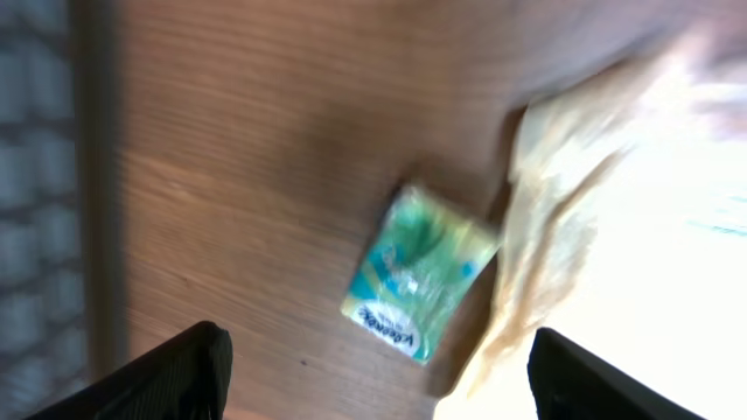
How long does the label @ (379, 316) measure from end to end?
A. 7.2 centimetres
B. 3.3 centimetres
B
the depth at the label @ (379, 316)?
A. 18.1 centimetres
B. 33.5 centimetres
A
